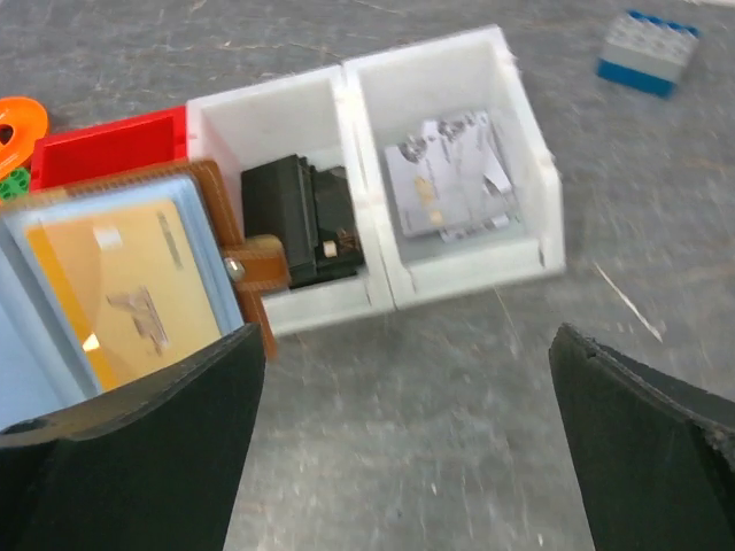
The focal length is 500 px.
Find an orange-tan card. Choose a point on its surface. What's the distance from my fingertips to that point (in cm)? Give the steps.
Where the fingertips would meet: pixel (406, 333), depth: about 15.0 cm
Orange-tan card: pixel (115, 257), depth: about 19.8 cm
Ahead = object depth - fingertip depth = 19.8 - 15.0 = 4.8 cm
Right of the fingertips: about -11.7 cm
Down from the fingertips: about -2.5 cm
Distance = sqrt(ahead^2 + right^2 + down^2) = sqrt(4.8^2 + (-11.7)^2 + (-2.5)^2) = 12.9 cm
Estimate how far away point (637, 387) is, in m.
0.094
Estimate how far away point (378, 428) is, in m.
0.343
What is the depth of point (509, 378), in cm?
34.6
